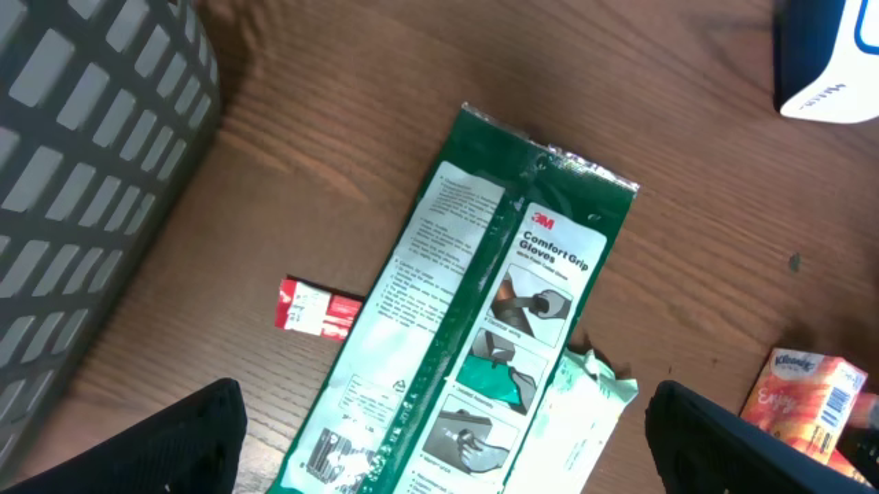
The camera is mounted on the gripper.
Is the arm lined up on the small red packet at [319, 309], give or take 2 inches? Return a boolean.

False

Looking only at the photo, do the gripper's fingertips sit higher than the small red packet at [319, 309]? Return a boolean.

False

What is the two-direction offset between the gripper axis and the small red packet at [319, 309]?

3.3 inches to the left / 3.9 inches down

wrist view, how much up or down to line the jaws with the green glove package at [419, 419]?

5.9 inches down

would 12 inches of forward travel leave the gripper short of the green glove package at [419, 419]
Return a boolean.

False

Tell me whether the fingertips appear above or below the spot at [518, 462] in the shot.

Above

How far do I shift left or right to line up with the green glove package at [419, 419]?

0.6 inches to the left

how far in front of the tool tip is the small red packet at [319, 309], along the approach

7.2 inches

